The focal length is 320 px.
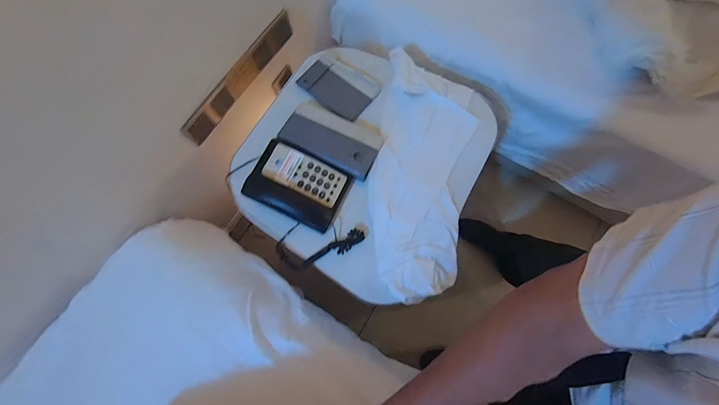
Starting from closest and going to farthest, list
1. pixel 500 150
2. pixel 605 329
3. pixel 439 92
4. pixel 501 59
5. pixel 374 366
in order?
1. pixel 605 329
2. pixel 374 366
3. pixel 439 92
4. pixel 501 59
5. pixel 500 150

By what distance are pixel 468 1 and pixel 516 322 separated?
102.7 cm

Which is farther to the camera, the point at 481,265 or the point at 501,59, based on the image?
the point at 481,265

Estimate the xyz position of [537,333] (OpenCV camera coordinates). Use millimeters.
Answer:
(188, 139, 343)

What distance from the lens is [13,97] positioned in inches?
25.94

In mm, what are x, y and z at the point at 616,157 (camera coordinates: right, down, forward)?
(768, -135, 966)

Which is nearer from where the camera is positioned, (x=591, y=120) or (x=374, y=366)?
(x=374, y=366)

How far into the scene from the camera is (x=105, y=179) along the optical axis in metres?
0.794

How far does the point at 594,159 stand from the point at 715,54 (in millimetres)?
376

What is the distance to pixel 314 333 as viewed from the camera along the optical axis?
28.17 inches

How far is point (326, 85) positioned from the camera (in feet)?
2.795

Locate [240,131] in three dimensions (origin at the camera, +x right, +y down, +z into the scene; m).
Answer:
(-0.373, -0.222, 1.017)

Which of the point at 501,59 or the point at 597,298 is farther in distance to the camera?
the point at 501,59

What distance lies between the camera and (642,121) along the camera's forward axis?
0.898m

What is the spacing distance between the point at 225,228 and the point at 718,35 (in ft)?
5.029

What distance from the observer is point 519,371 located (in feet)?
1.141

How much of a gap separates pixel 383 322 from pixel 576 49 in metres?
1.059

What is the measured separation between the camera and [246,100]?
3.332 feet

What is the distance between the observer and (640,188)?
1025 millimetres

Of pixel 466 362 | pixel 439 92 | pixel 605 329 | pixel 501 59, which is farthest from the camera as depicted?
pixel 501 59

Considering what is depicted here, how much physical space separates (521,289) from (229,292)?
677 millimetres

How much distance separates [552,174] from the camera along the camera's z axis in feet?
3.733

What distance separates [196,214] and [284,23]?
62.1 centimetres
